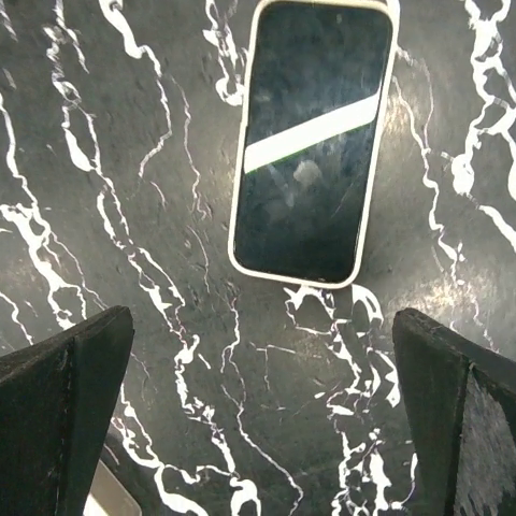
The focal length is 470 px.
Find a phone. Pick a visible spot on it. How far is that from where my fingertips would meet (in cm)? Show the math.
Where the fingertips would meet: at (259, 318), depth ≈ 14.9 cm
Phone: at (323, 45), depth ≈ 25.3 cm
Forward = object depth − fingertip depth = 25.3 − 14.9 = 10.4 cm
Right of the fingertips ≈ 2.9 cm
Down from the fingertips ≈ -13.6 cm
Total distance = √(forward² + right² + down²) = √(10.4² + 2.9² + (-13.6)²) = 17.4 cm
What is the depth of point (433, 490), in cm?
11.1
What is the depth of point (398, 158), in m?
0.259
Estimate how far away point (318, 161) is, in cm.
26.2
